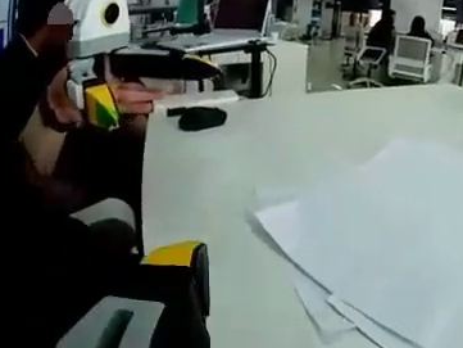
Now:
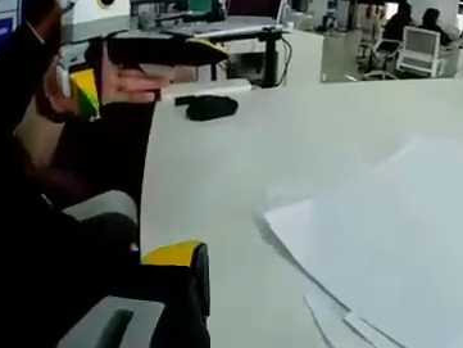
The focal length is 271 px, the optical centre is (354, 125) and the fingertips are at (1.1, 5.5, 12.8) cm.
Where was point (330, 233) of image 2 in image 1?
[316, 229]
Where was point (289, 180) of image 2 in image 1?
[277, 182]
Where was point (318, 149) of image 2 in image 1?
[304, 154]
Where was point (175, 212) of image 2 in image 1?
[172, 216]
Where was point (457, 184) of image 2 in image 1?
[433, 183]
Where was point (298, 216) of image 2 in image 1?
[287, 214]
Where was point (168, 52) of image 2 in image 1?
[164, 66]
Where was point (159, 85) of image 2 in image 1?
[154, 97]
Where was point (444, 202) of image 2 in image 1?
[421, 199]
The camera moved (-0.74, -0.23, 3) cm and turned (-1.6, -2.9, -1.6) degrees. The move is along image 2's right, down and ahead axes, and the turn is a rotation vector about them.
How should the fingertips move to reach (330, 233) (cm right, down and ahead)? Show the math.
In image 1: (316, 229)
Lens distortion: small
Without the rotation = (316, 229) rotated by (1.6, 2.9, 1.6) degrees = (327, 219)
Parallax in y = 219 - 233 = -14 px
Pixels from centre = 219 - 125 = 94 px
Depth = (focal length × move down - pixels from centre × move ahead) / parallax = (271 × (-0.23) - 94 × 3) / (-14) = (-62.33 - 282) / (-14) = -344.33 / (-14) = 24.6 cm
Right of the camera ≈ -2.3 cm
Down from the camera ≈ 10.5 cm
From the fingertips = (right, down, depth) - fingertips = (-2.3, 10.5, 24.6) - (1.1, 5.5, 12.8) = (-3.4, 5.0, 11.8) cm
Between the fingers? no
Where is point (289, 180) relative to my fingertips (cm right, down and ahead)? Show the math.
In image 1: (277, 182)
Lens distortion: small
Without the rotation = (277, 182) rotated by (1.6, 2.9, 1.6) degrees = (291, 172)
Parallax in y = 172 - 180 = -8 px, too small to triangulate
Depth by eye ≈ 31.1 cm
Right of the camera ≈ -7.8 cm
Down from the camera ≈ 6.6 cm
From the fingertips = (right, down, depth) - fingertips = (-7.8, 6.6, 31.1) - (1.1, 5.5, 12.8) = (-8.9, 1.1, 18.3) cm
Between the fingers? no
